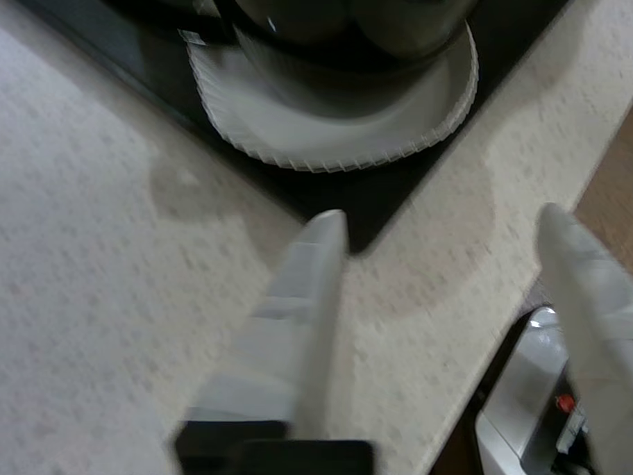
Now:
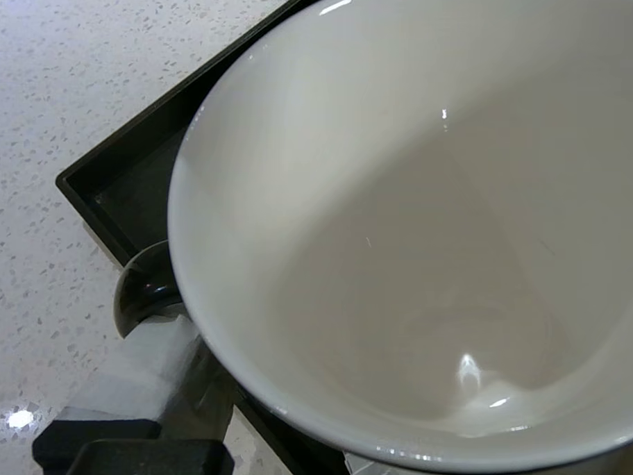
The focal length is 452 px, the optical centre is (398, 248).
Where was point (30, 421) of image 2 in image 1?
out of view
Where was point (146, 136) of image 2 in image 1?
out of view
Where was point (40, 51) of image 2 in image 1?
out of view
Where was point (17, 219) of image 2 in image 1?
out of view
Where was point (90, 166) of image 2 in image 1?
out of view
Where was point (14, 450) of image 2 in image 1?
out of view
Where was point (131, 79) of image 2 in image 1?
out of view
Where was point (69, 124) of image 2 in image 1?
out of view
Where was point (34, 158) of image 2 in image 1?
out of view
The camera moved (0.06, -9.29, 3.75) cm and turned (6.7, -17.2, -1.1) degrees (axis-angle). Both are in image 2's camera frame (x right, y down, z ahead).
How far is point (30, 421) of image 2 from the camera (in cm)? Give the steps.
Same point in image 1: out of view, so can't triangulate
Depth ~ 18.3 cm
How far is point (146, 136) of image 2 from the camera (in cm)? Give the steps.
Same point in image 1: out of view, so can't triangulate
Depth ~ 22.5 cm
